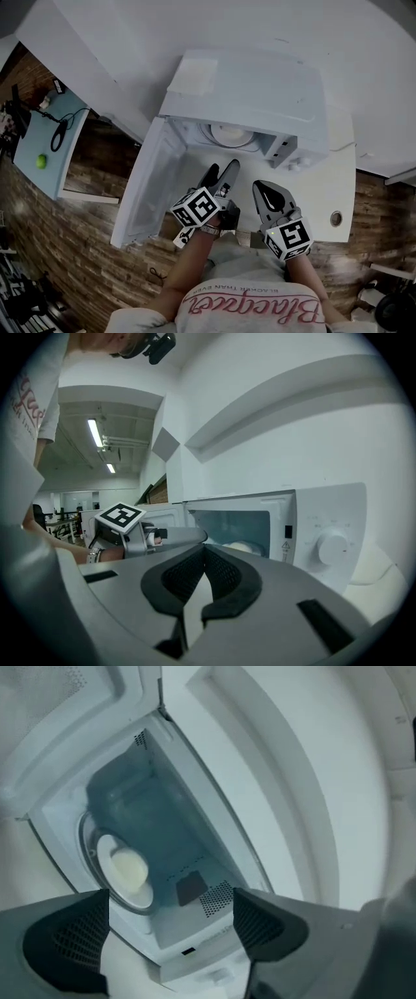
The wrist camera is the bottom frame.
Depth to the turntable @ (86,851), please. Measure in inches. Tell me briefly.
Maybe 6.0 inches.

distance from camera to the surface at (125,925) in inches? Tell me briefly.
The surface at (125,925) sits about 6.4 inches away.

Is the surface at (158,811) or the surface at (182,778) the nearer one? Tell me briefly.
The surface at (182,778), by the look of it.

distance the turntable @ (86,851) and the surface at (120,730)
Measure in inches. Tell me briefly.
Around 6.7 inches.

